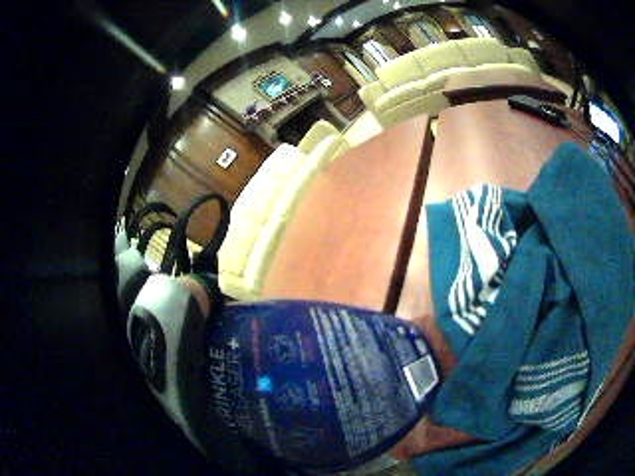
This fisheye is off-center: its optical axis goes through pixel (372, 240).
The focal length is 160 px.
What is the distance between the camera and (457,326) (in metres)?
0.105

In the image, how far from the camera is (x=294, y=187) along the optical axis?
3.756 ft

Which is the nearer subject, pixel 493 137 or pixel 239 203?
pixel 493 137

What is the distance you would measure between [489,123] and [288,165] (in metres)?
1.675

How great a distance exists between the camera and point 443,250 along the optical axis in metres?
0.154

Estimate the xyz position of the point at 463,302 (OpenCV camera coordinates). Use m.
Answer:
(0.070, 0.048, 0.107)

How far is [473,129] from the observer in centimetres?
26.3

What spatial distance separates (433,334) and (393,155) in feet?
1.248

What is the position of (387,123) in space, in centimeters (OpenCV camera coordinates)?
(15.9, -118.9, 138.3)

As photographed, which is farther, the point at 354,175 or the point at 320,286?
the point at 354,175

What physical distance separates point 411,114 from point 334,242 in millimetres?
1519

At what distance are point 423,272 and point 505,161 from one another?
231mm

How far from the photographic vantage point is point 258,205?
1.210m

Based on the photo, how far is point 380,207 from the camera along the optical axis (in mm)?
293

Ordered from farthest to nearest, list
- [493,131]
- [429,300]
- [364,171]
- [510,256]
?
[364,171]
[493,131]
[429,300]
[510,256]

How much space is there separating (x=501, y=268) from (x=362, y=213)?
0.262 m

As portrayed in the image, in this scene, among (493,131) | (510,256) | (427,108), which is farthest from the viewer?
(427,108)

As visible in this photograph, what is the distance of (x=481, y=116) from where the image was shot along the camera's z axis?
0.274m

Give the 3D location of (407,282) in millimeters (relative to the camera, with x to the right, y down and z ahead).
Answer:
(43, 52, 192)

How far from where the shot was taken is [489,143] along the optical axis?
0.222 m

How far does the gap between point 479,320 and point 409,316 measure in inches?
3.55

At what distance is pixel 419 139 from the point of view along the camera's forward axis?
347 millimetres

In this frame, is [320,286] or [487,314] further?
[320,286]
